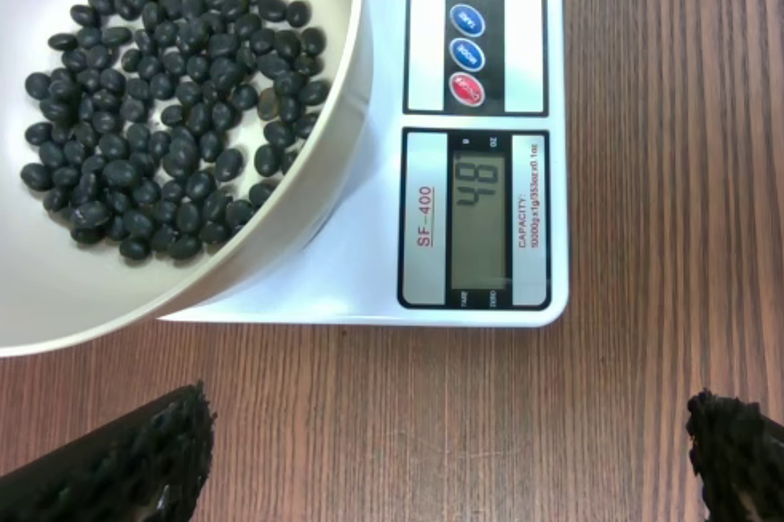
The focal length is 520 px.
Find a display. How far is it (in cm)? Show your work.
Pixel: (479, 168)
Endpoints: (479, 152), (479, 289)
Size in the image = 289 - 152 = 137 px
Real size ≈ 5.2 cm
Depth = focal length × real size / size in the image = 520 × 5.2 / 137 = 19.7 cm
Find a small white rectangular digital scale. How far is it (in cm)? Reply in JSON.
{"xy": [436, 251], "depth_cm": 19.1}
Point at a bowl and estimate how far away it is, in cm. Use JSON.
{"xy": [45, 292], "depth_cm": 15.9}
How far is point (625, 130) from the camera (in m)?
0.21
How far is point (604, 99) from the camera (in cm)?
21.5
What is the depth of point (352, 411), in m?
0.20
